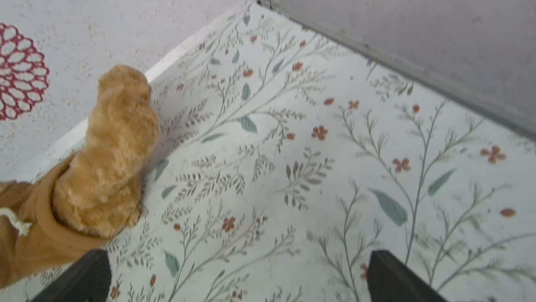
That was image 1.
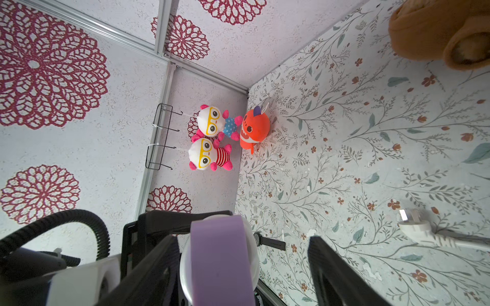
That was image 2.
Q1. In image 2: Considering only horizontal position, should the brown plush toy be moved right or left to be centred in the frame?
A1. left

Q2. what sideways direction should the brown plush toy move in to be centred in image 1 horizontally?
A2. right

